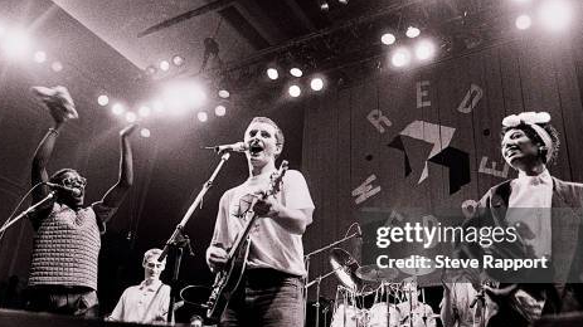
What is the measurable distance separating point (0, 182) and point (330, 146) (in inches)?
208

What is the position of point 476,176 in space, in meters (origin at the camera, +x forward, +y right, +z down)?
(7.39, 2.67, 0.19)

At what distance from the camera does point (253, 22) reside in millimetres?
8738

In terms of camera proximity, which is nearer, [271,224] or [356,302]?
[271,224]

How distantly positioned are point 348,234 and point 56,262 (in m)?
5.28

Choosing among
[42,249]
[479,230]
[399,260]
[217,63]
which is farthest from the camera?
[217,63]

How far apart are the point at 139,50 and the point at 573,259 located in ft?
28.8

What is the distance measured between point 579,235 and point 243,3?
708 cm

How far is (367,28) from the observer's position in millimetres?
7708

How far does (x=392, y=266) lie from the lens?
23.3ft

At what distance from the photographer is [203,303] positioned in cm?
281

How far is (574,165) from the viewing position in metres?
6.71

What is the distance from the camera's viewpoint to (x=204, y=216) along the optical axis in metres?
9.27

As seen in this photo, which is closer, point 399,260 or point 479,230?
point 479,230

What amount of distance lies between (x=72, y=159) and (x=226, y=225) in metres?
6.91

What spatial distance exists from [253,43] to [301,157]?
7.41 feet

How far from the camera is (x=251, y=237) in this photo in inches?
107

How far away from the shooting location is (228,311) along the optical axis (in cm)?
255

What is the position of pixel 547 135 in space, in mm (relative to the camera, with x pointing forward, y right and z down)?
(2699, 1347, -149)

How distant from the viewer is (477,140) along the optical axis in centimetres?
761

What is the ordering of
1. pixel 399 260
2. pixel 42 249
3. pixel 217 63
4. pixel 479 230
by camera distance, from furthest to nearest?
1. pixel 217 63
2. pixel 399 260
3. pixel 42 249
4. pixel 479 230

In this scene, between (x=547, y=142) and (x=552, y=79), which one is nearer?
(x=547, y=142)

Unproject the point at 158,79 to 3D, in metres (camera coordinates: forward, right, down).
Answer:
(9.21, -2.39, -1.50)
